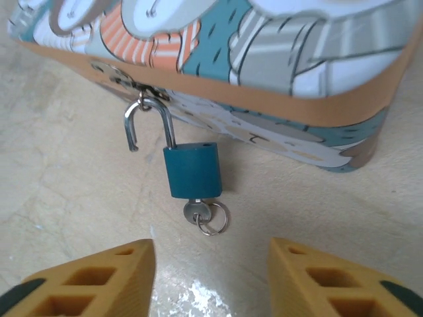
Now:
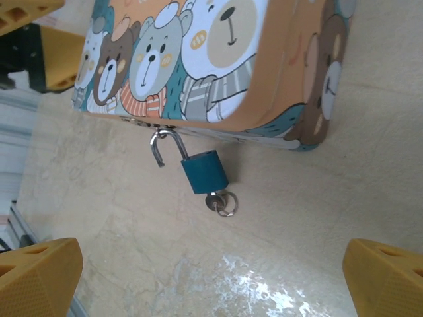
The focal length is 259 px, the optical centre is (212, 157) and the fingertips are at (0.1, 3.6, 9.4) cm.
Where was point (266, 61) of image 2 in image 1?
out of view
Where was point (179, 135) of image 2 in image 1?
[169, 113]
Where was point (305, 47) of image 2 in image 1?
out of view
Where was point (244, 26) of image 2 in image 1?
out of view
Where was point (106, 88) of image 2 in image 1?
[75, 10]
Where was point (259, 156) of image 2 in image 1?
[269, 165]
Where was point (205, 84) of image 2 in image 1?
[296, 27]
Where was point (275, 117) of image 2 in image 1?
[367, 119]
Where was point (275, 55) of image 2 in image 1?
out of view
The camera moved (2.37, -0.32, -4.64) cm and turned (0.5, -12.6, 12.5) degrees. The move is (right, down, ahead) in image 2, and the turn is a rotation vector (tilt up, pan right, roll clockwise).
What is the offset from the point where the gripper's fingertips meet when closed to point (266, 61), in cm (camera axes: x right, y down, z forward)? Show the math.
Same point in image 1: out of view, so can't triangulate
Estimated depth ~ 8.4 cm
Right of the camera = (x - centre x) * depth / focal length = (266 - 212) * 8.4 / 259 = 1.8 cm
Down from the camera = (y - centre y) * depth / focal length = (61 - 157) * 8.4 / 259 = -3.1 cm
From the fingertips = (right, down, depth) - fingertips = (1.8, -3.1, 8.4) - (0.1, 3.6, 9.4) = (1.7, -6.7, -1.0) cm
Between the fingers? no
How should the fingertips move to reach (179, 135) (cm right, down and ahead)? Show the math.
Same point in image 1: (169, 113)
Lens distortion: small
With the camera's turn undone = (169, 113) rotated by (-0.5, 12.6, -12.5) degrees = (218, 120)
Parallax in x = 218 - 179 = 39 px
Pixels from centre = 218 - 212 = 6 px
Depth = (focal length * move right - pixels from centre * move ahead) / parallax = (259 * 2.37 - 6 * (-4.64)) / 39 = (613.83 - (-27.84)) / 39 = 641.67 / 39 = 16.5 cm
Right of the camera = (x - centre x) * depth / focal length = (179 - 212) * 16.5 / 259 = -2.1 cm
Down from the camera = (y - centre y) * depth / focal length = (135 - 157) * 16.5 / 259 = -1.4 cm
From the fingertips = (right, down, depth) - fingertips = (-2.1, -1.4, 16.5) - (0.1, 3.6, 9.4) = (-2.2, -5.0, 7.1) cm
Between the fingers? no
